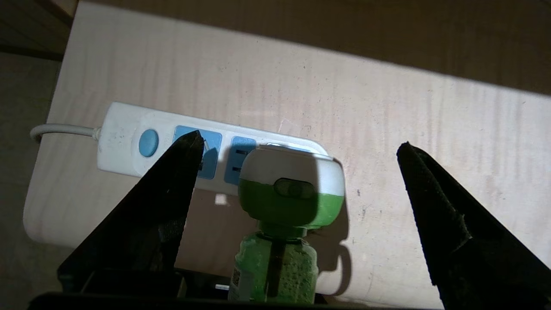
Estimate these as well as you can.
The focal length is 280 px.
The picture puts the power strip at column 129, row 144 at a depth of 20.6 centimetres.
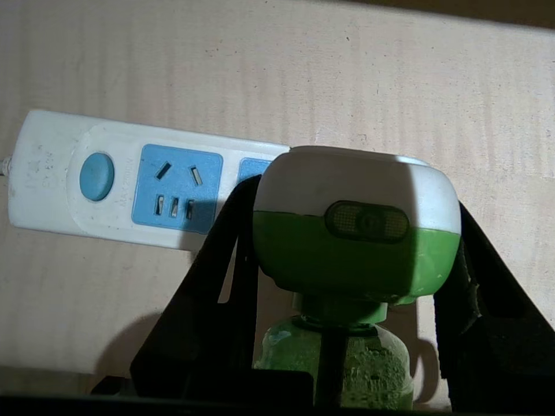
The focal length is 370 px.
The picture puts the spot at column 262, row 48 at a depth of 18.8 centimetres.
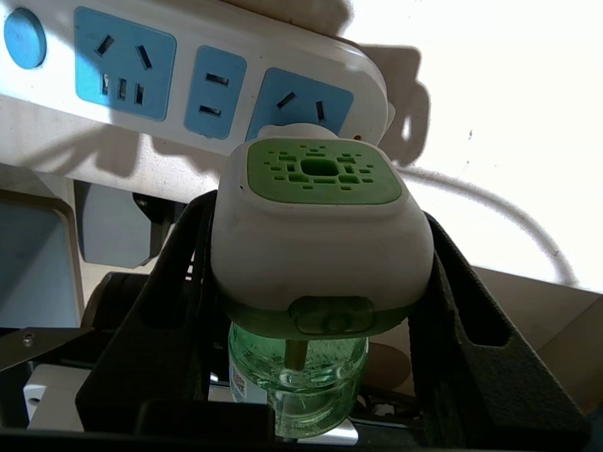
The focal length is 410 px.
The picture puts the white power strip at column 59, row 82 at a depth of 16.4 centimetres.
